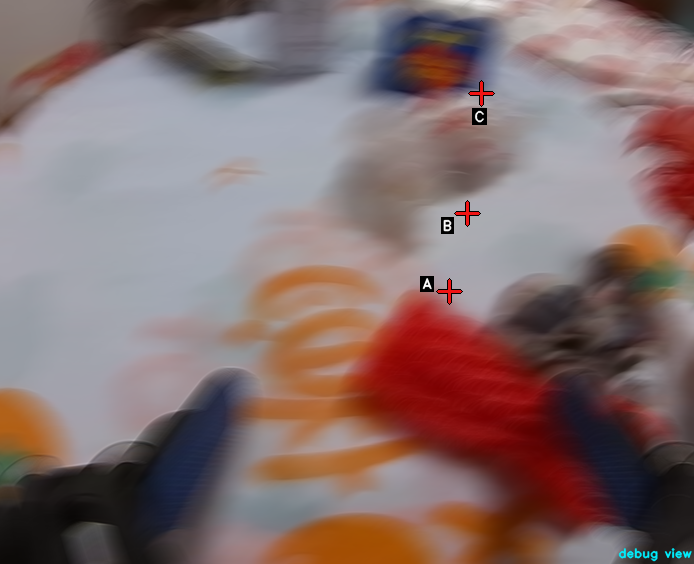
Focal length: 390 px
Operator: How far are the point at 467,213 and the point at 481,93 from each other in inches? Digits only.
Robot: 5.7
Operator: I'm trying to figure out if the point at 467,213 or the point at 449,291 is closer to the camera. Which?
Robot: point at 449,291
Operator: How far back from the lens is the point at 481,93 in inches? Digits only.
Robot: 10.6
